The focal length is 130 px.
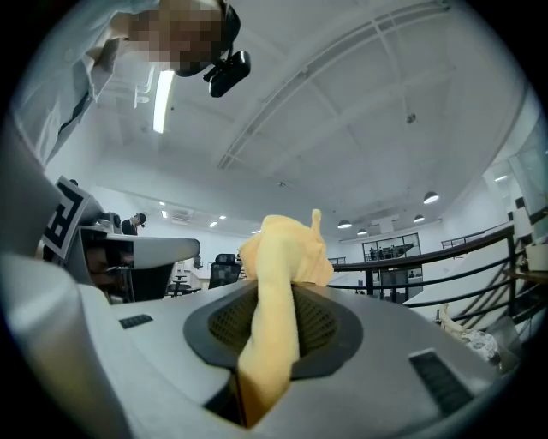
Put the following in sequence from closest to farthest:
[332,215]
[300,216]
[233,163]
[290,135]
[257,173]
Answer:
[290,135] → [233,163] → [257,173] → [300,216] → [332,215]

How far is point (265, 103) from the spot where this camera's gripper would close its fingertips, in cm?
236.4

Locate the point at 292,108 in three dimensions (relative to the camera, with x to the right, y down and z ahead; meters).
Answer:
(0.313, -1.962, 1.938)

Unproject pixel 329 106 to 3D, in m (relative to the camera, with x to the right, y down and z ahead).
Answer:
(0.981, -1.999, 1.836)

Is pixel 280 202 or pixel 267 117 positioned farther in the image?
pixel 280 202

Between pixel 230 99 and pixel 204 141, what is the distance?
3.894ft

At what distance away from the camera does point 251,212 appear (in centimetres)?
366.2

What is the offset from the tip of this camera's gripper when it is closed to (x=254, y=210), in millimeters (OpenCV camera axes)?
(-584, -241, 3622)

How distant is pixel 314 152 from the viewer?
2.932 metres

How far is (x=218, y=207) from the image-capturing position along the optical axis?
122.75 inches

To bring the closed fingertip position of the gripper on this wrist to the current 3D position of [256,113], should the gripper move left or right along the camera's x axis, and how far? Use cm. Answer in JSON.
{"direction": "left", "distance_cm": 30.5}

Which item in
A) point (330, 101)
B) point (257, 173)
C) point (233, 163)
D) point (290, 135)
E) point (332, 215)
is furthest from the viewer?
point (332, 215)

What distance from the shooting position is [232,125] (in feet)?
6.887

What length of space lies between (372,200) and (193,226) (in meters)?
8.197

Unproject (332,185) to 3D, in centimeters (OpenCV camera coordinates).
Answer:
(196.5, -107.1, 416.3)

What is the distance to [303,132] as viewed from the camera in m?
2.439

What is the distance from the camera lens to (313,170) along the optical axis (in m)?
3.553

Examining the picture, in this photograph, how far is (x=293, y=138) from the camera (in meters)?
2.602

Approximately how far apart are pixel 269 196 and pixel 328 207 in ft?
9.704

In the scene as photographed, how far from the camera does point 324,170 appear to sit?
351.9 centimetres

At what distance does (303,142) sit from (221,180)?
7.400 feet

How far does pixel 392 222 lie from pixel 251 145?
6.217m

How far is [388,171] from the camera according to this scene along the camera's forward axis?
10.107ft

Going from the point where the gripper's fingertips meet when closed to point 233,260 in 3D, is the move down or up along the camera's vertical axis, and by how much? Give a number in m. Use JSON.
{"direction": "down", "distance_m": 0.580}

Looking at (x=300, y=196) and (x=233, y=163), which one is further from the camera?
(x=300, y=196)

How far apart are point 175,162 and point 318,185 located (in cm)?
424.0

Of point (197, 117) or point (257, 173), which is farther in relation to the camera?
point (257, 173)
